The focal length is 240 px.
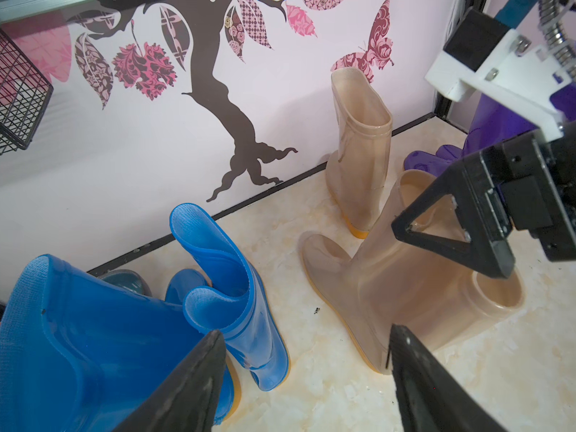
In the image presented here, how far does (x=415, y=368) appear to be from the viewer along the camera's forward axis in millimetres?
74

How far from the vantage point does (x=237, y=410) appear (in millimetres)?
365

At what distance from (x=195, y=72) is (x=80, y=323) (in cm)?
38.3

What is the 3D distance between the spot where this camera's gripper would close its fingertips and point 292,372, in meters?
0.34

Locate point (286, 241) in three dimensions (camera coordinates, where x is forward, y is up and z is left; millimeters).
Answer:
(519, -49, 1)

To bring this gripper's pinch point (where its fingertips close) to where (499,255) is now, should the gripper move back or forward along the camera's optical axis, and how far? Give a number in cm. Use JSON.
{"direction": "forward", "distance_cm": 3.1}

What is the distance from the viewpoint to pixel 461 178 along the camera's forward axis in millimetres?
132

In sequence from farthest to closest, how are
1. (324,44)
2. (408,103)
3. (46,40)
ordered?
(408,103) > (324,44) > (46,40)

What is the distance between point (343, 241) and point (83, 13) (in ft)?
1.70

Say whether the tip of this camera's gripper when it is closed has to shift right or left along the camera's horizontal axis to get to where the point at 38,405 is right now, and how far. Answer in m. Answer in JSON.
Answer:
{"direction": "left", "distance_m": 0.155}

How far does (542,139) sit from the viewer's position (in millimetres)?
120

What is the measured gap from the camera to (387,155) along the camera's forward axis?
319 mm

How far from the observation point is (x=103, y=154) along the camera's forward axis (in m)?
0.45

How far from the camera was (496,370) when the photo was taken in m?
0.34

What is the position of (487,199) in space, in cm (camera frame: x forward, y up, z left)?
(12.5, 0.9, -11.0)

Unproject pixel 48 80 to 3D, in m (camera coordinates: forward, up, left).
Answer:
(0.358, 0.181, 0.337)

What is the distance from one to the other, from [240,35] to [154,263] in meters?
0.46

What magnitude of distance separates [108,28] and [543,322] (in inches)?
30.05

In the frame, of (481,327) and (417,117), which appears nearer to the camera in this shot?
(481,327)

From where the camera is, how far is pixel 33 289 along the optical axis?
21.3cm

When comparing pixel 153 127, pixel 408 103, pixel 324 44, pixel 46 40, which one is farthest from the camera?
pixel 408 103

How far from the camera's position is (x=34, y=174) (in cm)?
42.6

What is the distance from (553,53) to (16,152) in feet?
2.06

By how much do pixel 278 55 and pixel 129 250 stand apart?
0.53 metres

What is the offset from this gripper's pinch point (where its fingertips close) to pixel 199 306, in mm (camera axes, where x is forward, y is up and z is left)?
(84, -13, 69)

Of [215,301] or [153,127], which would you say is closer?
[215,301]

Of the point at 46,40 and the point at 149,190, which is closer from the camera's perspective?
the point at 46,40
